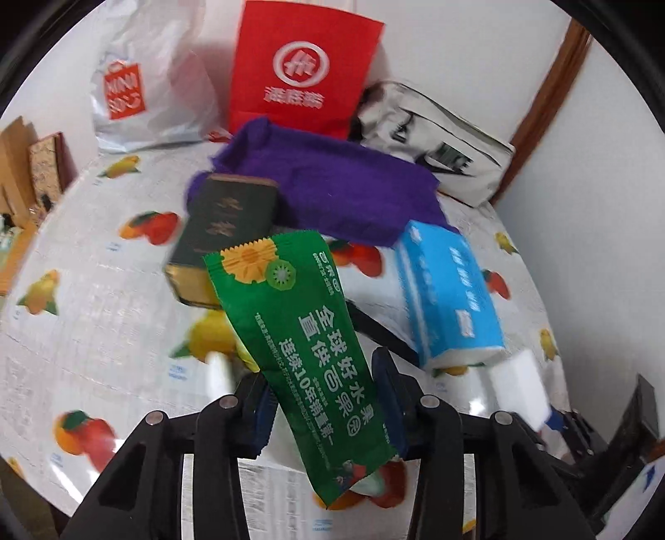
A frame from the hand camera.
1. How far off is point (316,278) from whoever took this picture (cm)?
9.9 cm
2. How far would I have to move to get from the green sachet at pixel (304,353) to point (430,309) in a straight line (cm)?
17.3 cm
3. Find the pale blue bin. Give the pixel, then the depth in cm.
Not found
4. What's the camera's distance to point (523,359) (cm)?
18.1 cm
